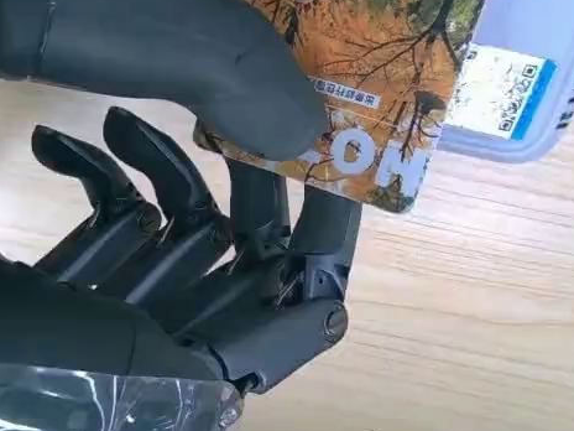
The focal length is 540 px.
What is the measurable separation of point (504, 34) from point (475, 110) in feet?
0.064

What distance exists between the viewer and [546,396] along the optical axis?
24.0 centimetres

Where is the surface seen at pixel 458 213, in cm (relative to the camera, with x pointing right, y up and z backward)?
(6.1, 0.1, -18.8)

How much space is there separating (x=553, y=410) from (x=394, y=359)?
0.079 meters

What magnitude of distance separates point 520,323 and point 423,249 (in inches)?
2.18

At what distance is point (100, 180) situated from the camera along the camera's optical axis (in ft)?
0.513

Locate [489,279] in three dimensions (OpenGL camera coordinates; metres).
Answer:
(0.078, -0.024, -0.203)

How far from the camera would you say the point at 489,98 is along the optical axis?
13.0 centimetres

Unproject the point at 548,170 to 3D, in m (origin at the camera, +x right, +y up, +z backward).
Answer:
(0.085, 0.015, -0.170)

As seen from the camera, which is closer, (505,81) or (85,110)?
(505,81)

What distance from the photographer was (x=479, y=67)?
0.127m

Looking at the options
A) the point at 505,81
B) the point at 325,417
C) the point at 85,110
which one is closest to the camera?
the point at 505,81

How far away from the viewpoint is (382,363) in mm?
247

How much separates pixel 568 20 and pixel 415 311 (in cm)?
13.4

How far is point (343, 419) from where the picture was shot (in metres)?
0.281

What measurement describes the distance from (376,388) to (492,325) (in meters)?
0.070

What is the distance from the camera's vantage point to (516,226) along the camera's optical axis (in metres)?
0.186

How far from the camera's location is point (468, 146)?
13.9 centimetres

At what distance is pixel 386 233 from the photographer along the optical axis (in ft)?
0.656

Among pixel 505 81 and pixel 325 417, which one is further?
pixel 325 417

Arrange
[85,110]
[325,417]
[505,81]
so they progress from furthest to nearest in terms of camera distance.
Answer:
[325,417] → [85,110] → [505,81]

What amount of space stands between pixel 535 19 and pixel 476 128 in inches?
1.14
